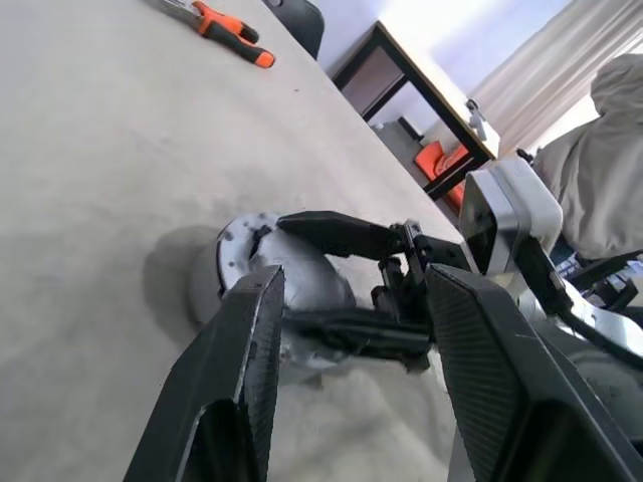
Which is nearer in depth, the spot at pixel column 514, row 353 or the spot at pixel column 500, row 268? Reply in plain English.
Answer: Going with the spot at pixel column 514, row 353.
Can you tell me whether the spot at pixel column 215, row 158 or the spot at pixel column 100, row 263 is closer to the camera? Reply in plain English.
Answer: The nearer one is the spot at pixel column 100, row 263.
what is distance of the spot at pixel column 263, row 74 to the camera
Reply in plain English.
Answer: It's 41.6 centimeters away.
Does the spot at pixel column 178, row 55 or the spot at pixel column 19, row 432 sit farther from the camera? Reply in plain English.
Answer: Looks like the spot at pixel column 178, row 55.
Distance of the spot at pixel column 178, row 55 relative to the spot at pixel column 500, row 268? Reply in plain English.
Answer: My estimate is 29.4 centimeters.
